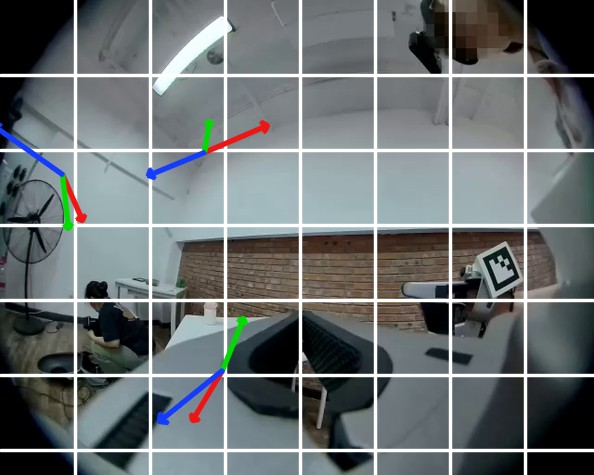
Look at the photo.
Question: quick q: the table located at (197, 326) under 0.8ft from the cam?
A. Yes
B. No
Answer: B

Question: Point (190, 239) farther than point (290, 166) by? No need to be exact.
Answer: 1ft

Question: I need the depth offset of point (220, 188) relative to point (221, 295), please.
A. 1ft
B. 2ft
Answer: A

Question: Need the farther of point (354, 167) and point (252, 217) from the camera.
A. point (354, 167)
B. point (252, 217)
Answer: B

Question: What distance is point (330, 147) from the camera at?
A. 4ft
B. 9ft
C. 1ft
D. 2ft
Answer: A

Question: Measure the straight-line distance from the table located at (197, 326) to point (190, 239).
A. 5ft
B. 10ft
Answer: A

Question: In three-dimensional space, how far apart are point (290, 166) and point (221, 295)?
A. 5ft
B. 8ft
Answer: A

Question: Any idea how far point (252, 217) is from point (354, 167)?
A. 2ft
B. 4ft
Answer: B

